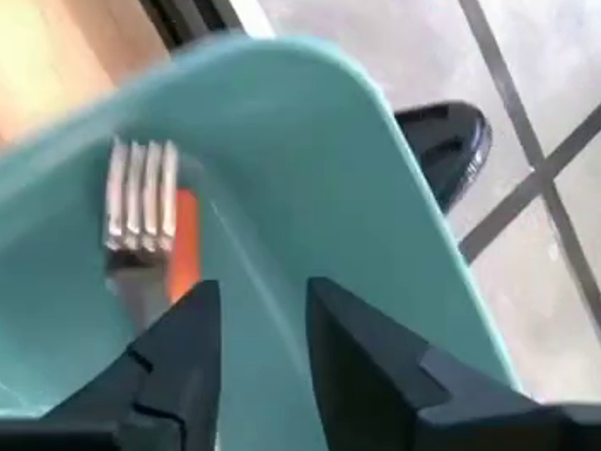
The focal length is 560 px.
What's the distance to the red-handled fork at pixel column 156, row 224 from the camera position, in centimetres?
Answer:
16.1
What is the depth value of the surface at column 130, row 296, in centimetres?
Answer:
16.9
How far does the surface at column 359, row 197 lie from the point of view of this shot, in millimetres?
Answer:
165
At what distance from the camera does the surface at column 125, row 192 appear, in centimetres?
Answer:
15.9
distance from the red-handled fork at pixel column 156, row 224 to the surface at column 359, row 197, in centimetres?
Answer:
6.0
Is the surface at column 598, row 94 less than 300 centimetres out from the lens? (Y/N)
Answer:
Y
